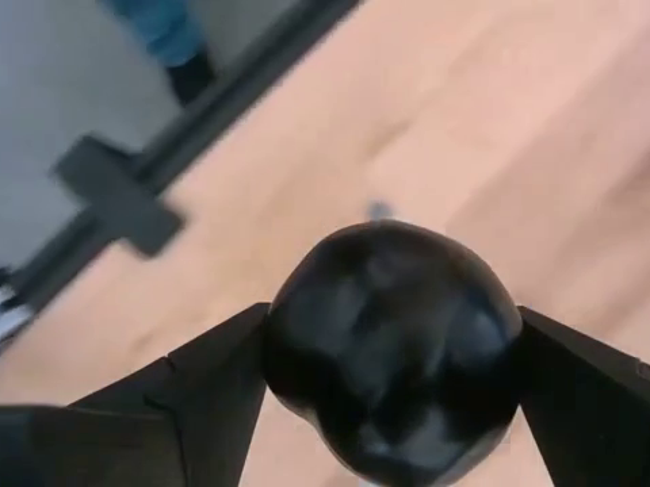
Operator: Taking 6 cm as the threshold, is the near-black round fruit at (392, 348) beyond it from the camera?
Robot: yep
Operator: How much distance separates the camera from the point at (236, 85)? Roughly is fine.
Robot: 20 cm
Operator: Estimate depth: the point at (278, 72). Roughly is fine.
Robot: 20 cm
